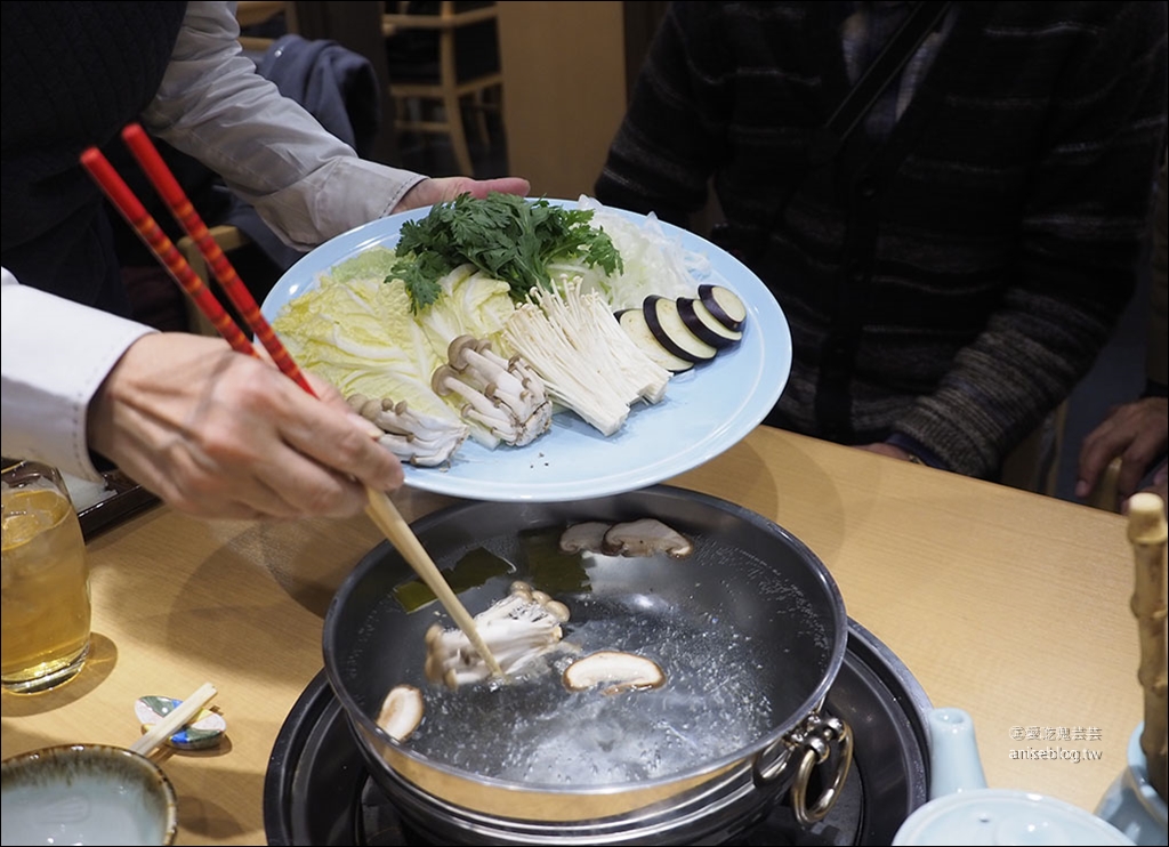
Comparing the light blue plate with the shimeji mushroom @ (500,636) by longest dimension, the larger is the light blue plate.
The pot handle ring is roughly 5 cm across.
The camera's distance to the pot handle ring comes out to 77 cm.
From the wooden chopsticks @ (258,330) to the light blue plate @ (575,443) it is 26 cm.
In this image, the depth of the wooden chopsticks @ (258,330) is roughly 75 cm.
